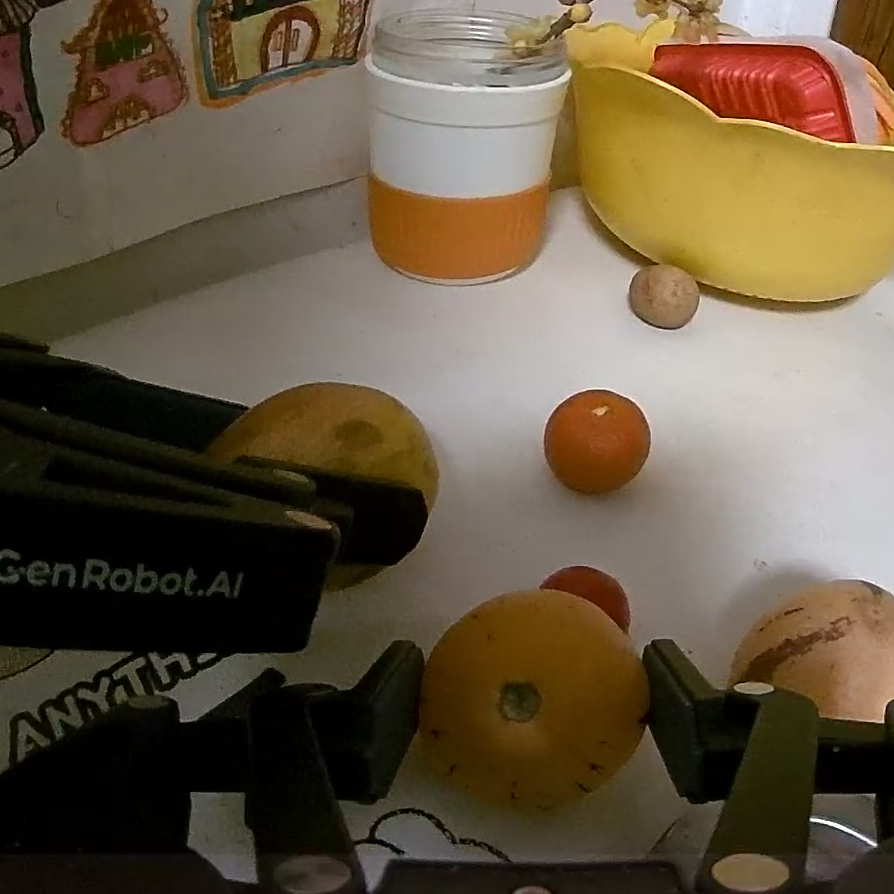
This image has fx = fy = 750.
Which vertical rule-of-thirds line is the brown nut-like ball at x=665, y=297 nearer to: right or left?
right
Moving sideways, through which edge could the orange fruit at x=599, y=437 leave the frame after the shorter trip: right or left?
right
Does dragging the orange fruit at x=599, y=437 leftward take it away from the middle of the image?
no
